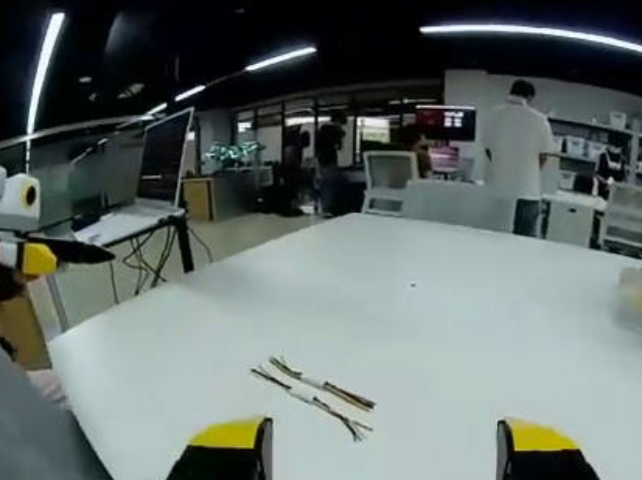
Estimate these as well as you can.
The camera is separated from the point at (611, 429) by 20.4cm.
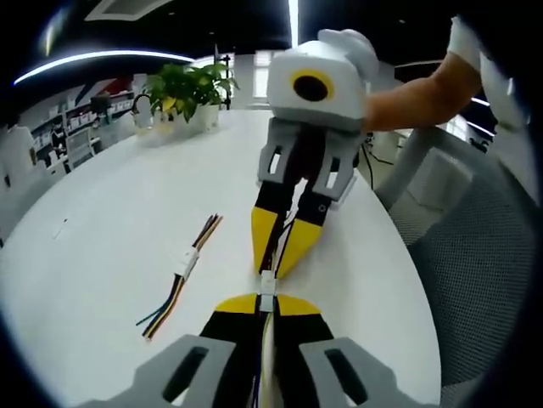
The camera is separated from the point at (250, 57) by 380.1cm.
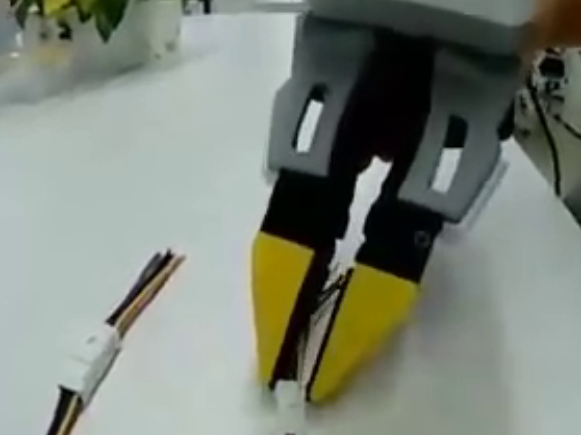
The camera is separated from the point at (296, 282) by 13.8cm.
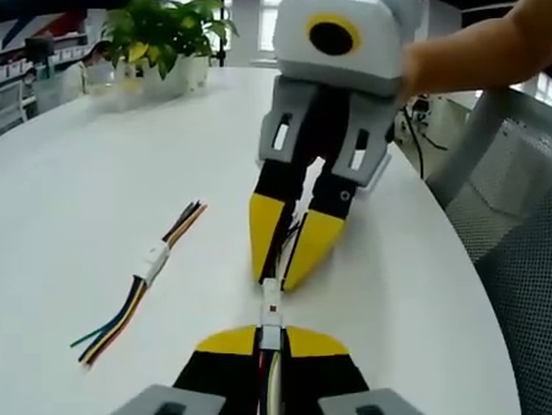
The camera is separated from the point at (112, 366) by 9.8cm.
